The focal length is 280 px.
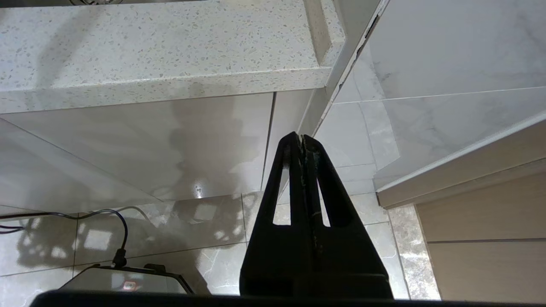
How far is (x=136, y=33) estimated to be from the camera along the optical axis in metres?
0.29

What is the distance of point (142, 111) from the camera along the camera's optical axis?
367mm

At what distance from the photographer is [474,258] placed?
811 mm

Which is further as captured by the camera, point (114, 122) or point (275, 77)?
point (114, 122)

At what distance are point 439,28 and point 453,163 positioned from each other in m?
0.56

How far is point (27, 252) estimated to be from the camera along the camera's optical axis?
102.1 cm

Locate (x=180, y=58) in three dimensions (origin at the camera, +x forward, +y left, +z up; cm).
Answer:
(28.0, 9.5, 9.7)

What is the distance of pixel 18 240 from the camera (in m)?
1.03

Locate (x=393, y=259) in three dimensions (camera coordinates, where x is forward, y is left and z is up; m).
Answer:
(1.013, -0.439, -0.387)

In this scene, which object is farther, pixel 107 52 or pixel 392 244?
pixel 392 244

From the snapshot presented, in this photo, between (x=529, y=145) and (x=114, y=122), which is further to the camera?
(x=529, y=145)

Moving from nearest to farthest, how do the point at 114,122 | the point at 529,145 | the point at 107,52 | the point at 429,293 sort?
the point at 107,52 → the point at 114,122 → the point at 529,145 → the point at 429,293

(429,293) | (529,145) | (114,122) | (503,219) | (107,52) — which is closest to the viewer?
(107,52)

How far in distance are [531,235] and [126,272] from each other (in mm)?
1065

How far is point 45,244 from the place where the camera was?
3.383 ft

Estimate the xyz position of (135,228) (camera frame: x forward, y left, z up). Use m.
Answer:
(1.061, 0.534, -0.286)

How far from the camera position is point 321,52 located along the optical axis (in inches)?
10.84

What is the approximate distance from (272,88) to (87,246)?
1.10 metres

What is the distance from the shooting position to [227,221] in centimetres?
107.7

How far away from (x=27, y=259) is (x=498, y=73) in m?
1.45

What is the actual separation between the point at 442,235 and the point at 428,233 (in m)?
0.07

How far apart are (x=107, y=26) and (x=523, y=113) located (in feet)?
2.03

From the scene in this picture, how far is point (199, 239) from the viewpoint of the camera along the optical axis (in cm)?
106.4
